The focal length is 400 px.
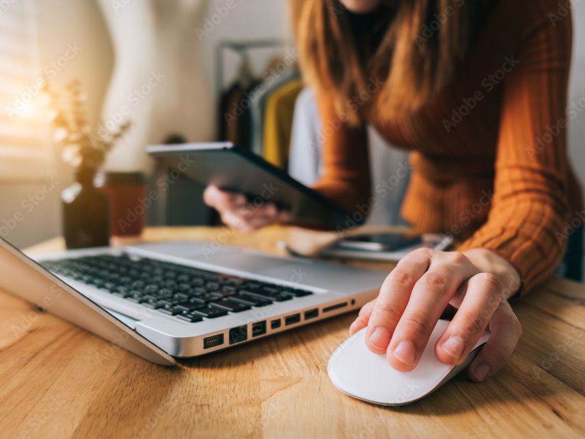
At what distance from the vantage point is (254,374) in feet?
1.06

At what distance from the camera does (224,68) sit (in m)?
2.18

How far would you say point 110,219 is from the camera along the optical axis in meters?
0.91

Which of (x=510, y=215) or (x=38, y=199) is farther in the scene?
(x=38, y=199)

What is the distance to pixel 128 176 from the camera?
98cm

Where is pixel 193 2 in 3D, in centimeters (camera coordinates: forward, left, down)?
(174, 42, -94)

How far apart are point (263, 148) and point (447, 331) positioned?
174 cm

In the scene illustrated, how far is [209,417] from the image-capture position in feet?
0.86

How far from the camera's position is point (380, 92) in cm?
94

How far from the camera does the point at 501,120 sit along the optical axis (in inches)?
29.6

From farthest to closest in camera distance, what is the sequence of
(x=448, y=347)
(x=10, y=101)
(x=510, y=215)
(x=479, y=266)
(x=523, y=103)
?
1. (x=10, y=101)
2. (x=523, y=103)
3. (x=510, y=215)
4. (x=479, y=266)
5. (x=448, y=347)

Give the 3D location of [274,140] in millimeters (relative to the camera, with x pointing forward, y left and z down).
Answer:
(1900, 84, -374)

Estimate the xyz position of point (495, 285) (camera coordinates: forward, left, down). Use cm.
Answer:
(32, -16, 5)

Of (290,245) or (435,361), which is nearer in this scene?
(435,361)

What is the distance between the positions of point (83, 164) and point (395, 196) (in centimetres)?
117

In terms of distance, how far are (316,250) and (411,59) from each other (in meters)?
0.43

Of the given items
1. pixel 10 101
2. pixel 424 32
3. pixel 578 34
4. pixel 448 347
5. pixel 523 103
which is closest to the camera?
pixel 448 347

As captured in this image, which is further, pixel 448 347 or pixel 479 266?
pixel 479 266

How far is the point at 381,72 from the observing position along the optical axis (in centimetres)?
94

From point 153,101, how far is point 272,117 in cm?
52

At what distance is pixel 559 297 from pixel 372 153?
1320 millimetres

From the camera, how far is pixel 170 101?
1.77 m

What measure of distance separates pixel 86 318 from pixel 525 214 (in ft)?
1.82
